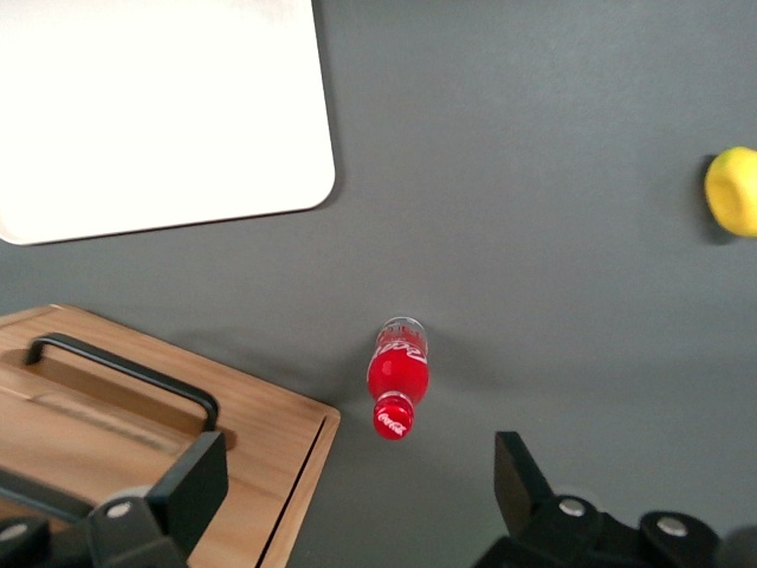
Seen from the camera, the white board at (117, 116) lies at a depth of 447 millimeters.
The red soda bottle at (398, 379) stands 184 millimeters high.
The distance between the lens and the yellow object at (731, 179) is 405 millimeters.
